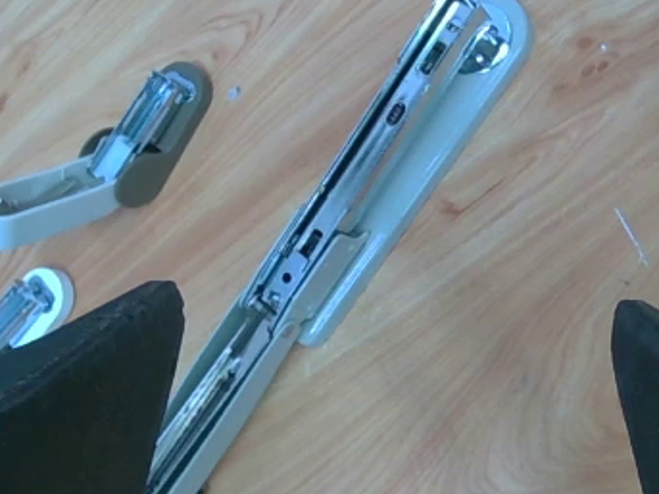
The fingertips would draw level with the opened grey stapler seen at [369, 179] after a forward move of 10.2 cm.
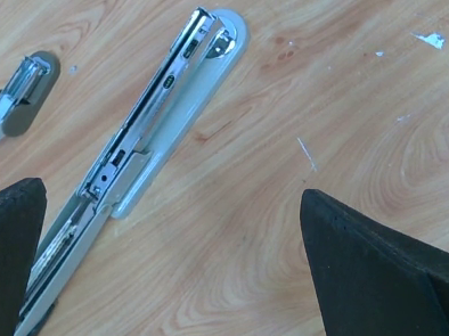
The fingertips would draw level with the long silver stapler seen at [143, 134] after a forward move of 9.5 cm.
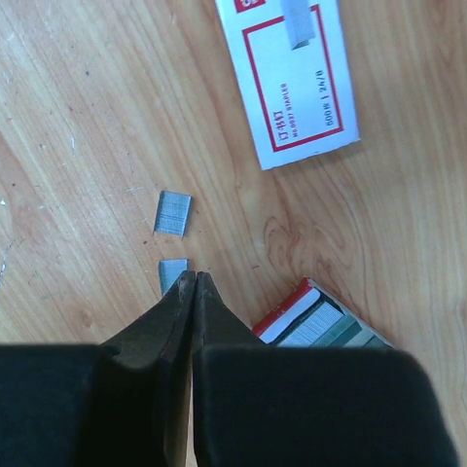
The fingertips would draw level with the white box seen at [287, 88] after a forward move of 4.2 cm.
